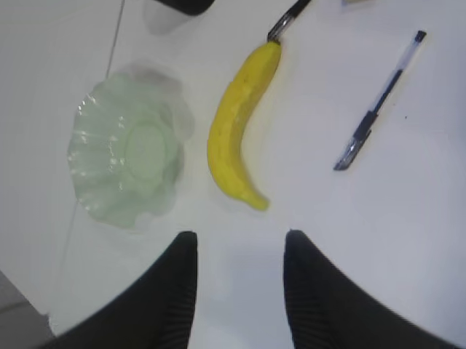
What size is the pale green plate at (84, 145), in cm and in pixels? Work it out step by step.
True span ≈ 23.7 cm
Edges: (107, 223), (148, 69)
Span in pixels = √((148 - 107)² + (223 - 69)²) = 159 px
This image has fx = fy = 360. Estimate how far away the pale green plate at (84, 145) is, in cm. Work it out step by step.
Distance from the camera = focal length × true span / span in pixels = 360 × 23.7 / 159 = 53.7 cm
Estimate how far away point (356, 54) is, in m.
0.366
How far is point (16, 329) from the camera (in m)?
1.249
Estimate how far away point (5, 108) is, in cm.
81.0
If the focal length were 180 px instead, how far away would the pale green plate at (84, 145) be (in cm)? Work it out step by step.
Distance from the camera = focal length × true span / span in pixels = 180 × 23.7 / 159 = 26.8 cm
